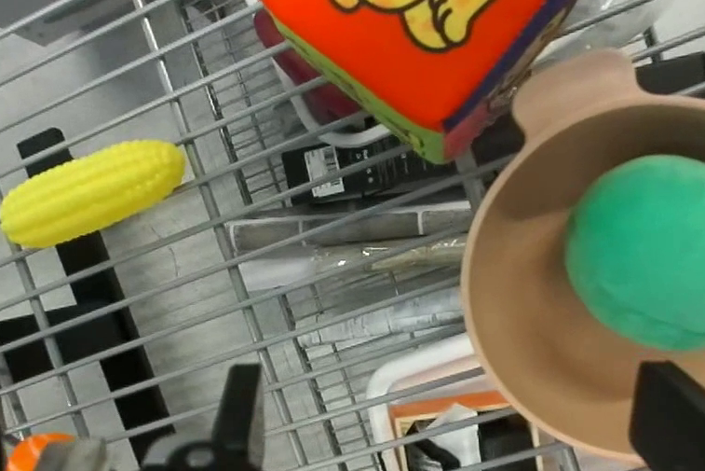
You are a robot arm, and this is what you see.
Input: To keep the yellow corn toy from colliding with the coloured cloth cube at pixel (425, 63), which sideways direction in the image should it not be moved, right or left?
Output: right
Input: If every pixel's x is replaced by image width minus x, does the yellow corn toy then sit to the left or right of the coloured cloth cube at pixel (425, 63)?
Output: right
Input: Nudging the tan-pink bowl at pixel (535, 343) so it sits further from the image's vertical centre line means moving it which way, left or right?
Output: right
Input: If you index the photo as a matrix with rows counted from the top, does the coloured cloth cube at pixel (425, 63) sit in a later row than the yellow corn toy?
Output: no
